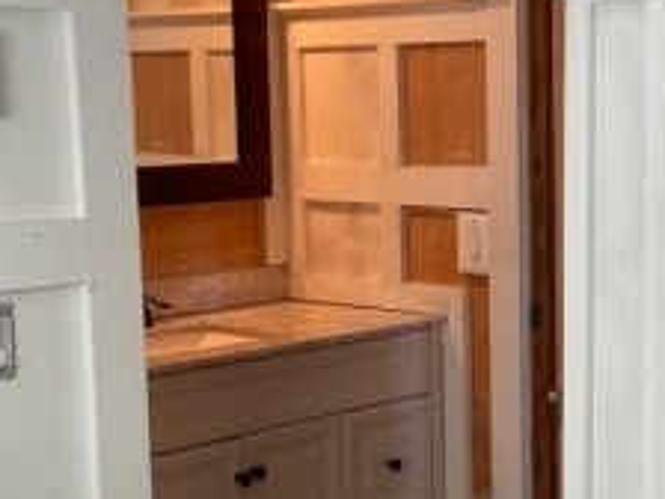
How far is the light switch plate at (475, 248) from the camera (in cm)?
320.2
